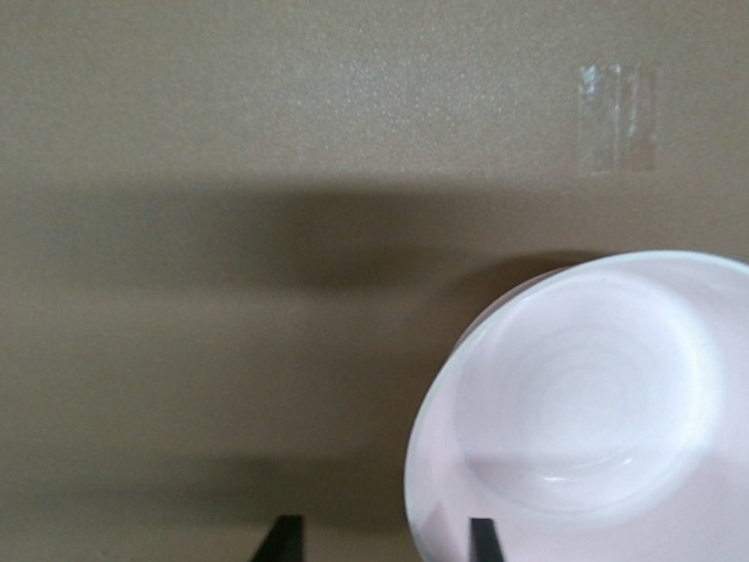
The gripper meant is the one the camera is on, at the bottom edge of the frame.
- Is the white bowl at x=645, y=412 less than 6.8 cm from where the fingers end?
- no
